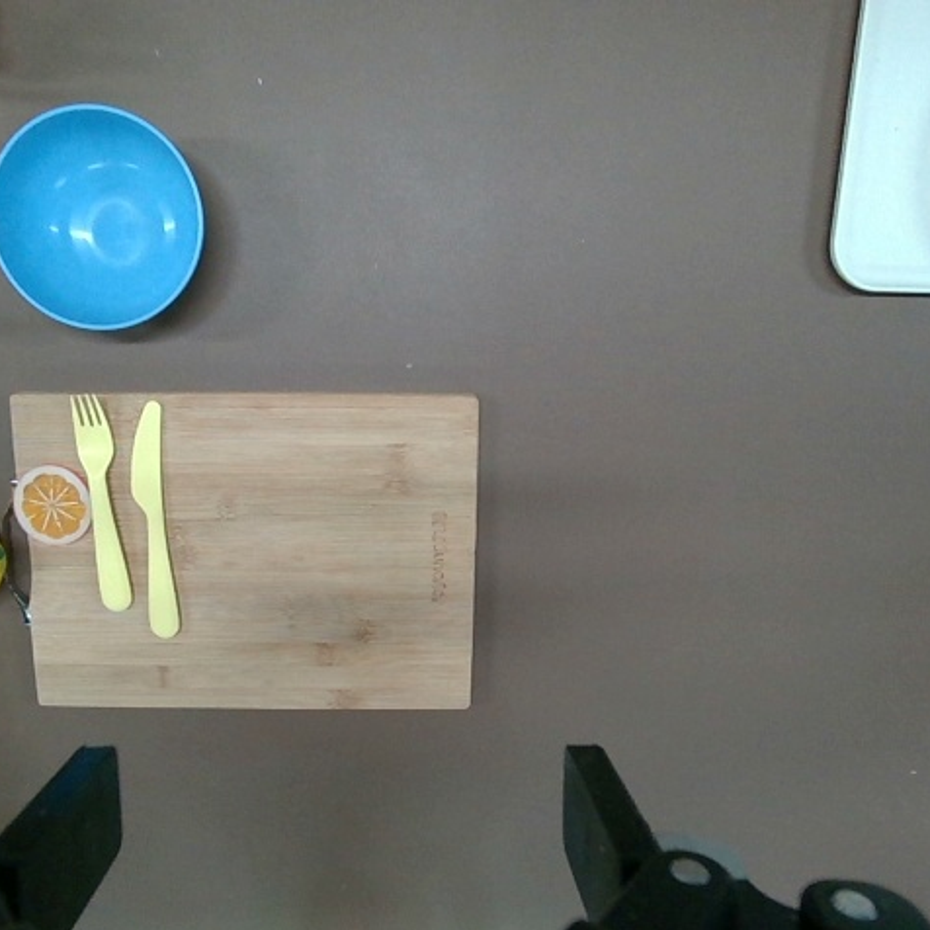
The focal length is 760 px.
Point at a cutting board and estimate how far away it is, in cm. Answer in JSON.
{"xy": [321, 508], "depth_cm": 54.3}
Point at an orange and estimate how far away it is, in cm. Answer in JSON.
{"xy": [47, 499], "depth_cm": 53.8}
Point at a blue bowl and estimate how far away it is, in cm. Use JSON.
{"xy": [92, 200], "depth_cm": 50.2}
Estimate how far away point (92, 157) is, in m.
0.49
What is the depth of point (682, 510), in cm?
55.6
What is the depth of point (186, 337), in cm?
53.3
